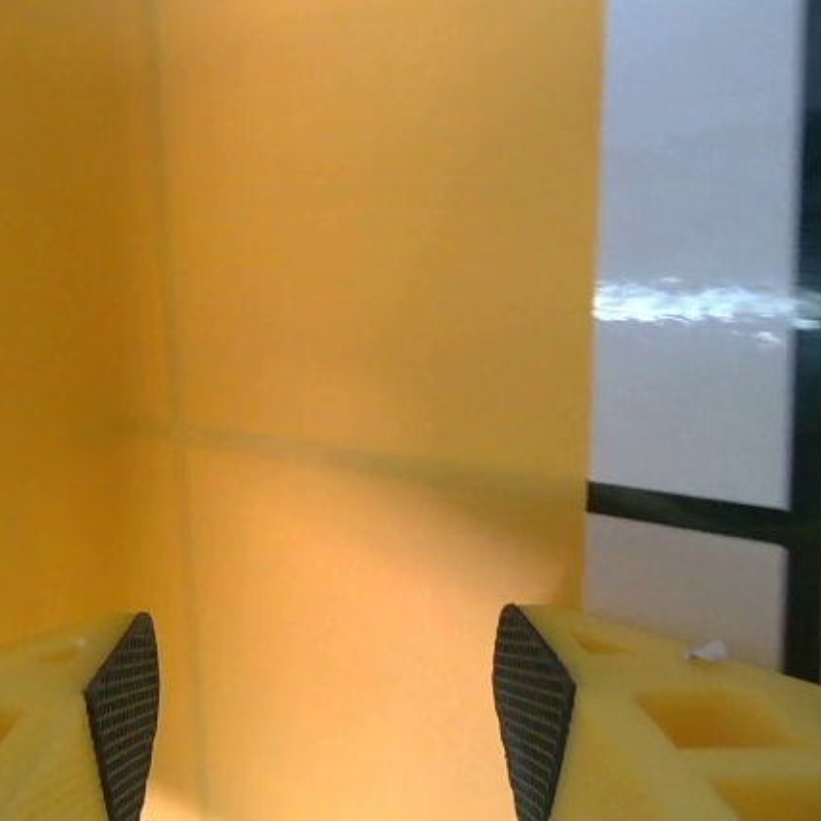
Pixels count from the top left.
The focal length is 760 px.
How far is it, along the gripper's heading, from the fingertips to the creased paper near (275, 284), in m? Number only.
0.046
